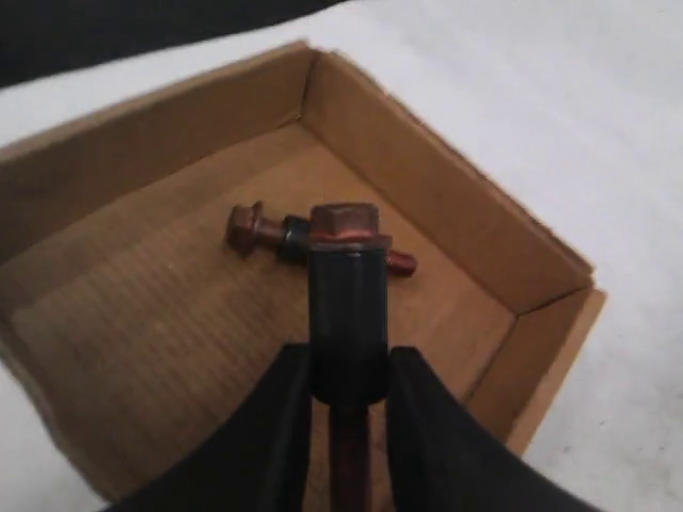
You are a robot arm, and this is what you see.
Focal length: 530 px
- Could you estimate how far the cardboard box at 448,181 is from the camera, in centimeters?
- 21.8 centimeters
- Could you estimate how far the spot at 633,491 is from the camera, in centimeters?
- 19.7 centimeters
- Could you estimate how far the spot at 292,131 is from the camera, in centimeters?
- 23.9 centimeters
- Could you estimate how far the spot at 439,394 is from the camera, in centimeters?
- 9.2 centimeters
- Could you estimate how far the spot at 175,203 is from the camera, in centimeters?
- 19.8 centimeters
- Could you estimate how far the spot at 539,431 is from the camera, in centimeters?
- 19.8 centimeters
